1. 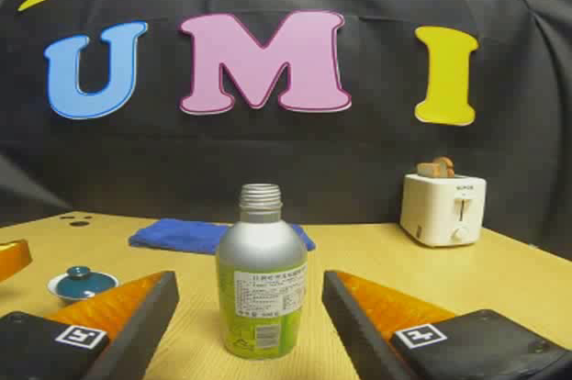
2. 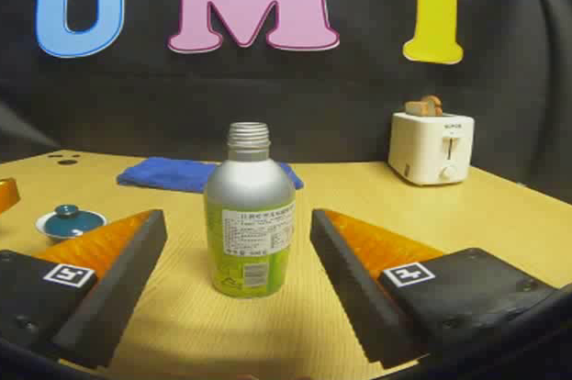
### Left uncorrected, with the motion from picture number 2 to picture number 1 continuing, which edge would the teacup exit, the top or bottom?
Bottom

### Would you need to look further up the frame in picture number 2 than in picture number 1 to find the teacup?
Yes

